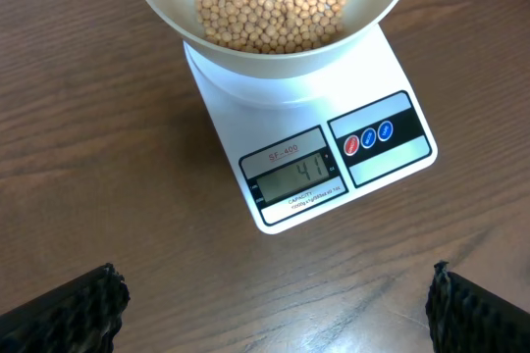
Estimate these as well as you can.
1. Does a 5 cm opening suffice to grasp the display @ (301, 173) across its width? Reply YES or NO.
YES.
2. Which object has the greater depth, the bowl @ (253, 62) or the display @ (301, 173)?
The display.
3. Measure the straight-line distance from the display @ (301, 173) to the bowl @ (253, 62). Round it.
About 10 cm.
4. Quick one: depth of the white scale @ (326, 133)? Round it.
About 24 cm.
